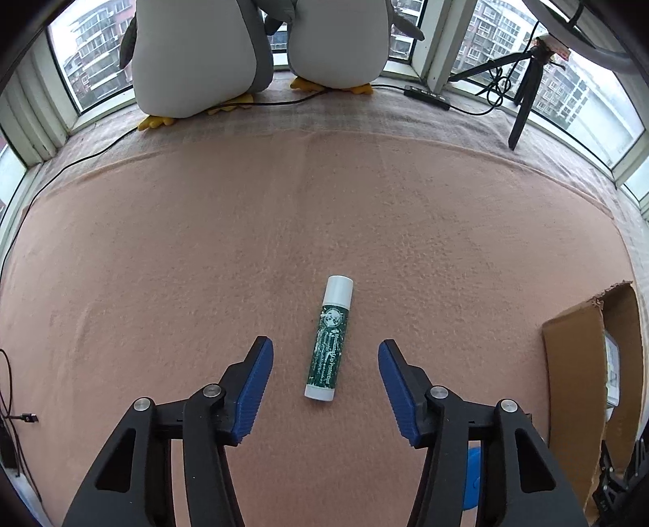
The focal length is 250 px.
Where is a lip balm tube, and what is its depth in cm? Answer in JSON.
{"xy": [329, 338], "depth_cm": 13.0}
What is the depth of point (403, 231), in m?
0.18
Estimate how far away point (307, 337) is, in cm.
14.4
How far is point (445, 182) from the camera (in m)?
0.20
